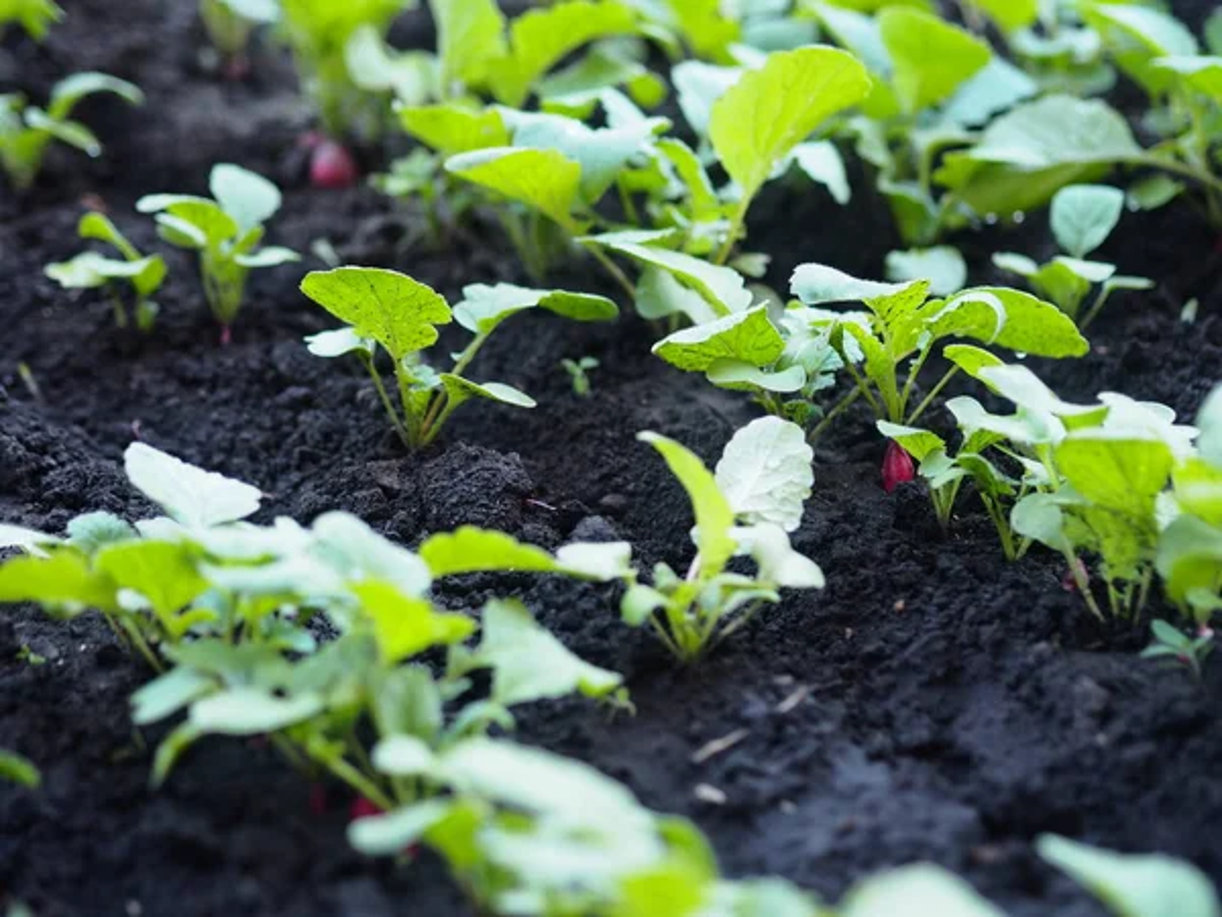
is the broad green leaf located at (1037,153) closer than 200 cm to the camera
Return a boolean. true
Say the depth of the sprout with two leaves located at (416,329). Relative to the camera, the sprout with two leaves located at (416,329) sits at a depth of 69.3 cm.
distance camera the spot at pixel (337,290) The distance between the lens and the spot at pixel (337,290) is 67.4 cm.
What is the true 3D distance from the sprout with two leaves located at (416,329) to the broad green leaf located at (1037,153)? The sprout with two leaves located at (416,329) and the broad green leaf located at (1037,153) sit about 29.1 cm from each other.
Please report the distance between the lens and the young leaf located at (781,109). Measured from the camera, the young leaf located at (781,109) is 73.8 cm away.
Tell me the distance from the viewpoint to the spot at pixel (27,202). The z-distance from the camera to the spot at pixel (27,202) is 92.3 cm.
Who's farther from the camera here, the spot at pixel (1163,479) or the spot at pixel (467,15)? Between the spot at pixel (1163,479) and the spot at pixel (467,15), the more distant from the lens is the spot at pixel (467,15).
